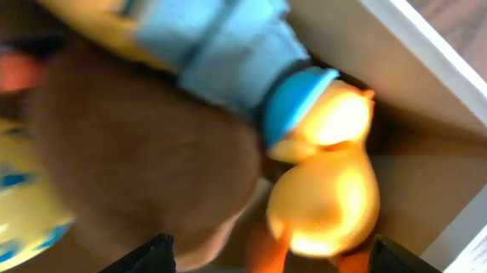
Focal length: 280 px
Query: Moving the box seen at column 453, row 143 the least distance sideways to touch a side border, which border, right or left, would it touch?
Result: right
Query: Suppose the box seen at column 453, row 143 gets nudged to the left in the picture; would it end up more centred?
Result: yes
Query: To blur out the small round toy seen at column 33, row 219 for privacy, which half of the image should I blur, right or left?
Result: left
